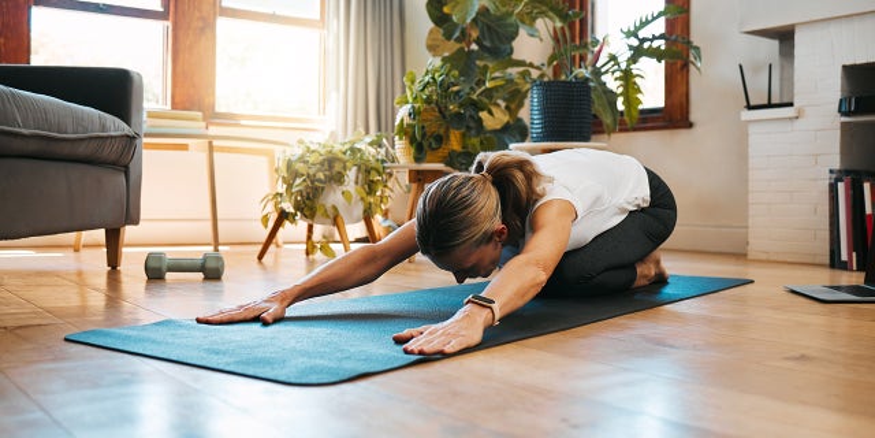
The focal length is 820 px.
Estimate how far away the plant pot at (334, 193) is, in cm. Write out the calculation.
Opposite edges: (303, 219), (362, 219)
Physical span ≈ 25.8 cm
Span in pixels = 362 − 303 = 59 px
Depth = focal length × physical span / span in pixels = 820 × 25.8 / 59 = 358.6 cm
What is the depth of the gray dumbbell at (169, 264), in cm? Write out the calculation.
Opposite edges: (144, 265), (224, 265)
Physical span ≈ 26.6 cm
Span in pixels = 224 − 144 = 80 px
Depth = focal length × physical span / span in pixels = 820 × 26.6 / 80 = 272.6 cm
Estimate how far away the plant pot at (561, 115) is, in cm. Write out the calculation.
Opposite edges: (528, 111), (592, 111)
Physical span ≈ 28.0 cm
Span in pixels = 592 − 528 = 64 px
Depth = focal length × physical span / span in pixels = 820 × 28.0 / 64 = 358.8 cm
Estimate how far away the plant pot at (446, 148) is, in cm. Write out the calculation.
Opposite edges: (427, 163), (460, 131)
Physical span ≈ 20.7 cm
Span in pixels = √((460 − 427)² + (163 − 131)²) = 46 px
Depth = focal length × physical span / span in pixels = 820 × 20.7 / 46 = 369.0 cm
